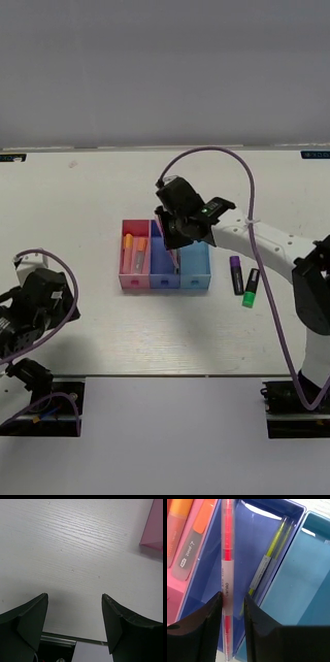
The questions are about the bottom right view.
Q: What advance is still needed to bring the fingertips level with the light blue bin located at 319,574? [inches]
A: 2.5 in
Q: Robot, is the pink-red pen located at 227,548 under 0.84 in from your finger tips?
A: no
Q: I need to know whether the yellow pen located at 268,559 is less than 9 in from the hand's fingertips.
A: yes
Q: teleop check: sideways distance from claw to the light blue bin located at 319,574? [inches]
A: 4.3 in to the right
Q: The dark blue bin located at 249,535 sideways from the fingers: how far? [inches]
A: 0.7 in to the right
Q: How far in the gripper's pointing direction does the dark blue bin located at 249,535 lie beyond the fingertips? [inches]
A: 4.0 in
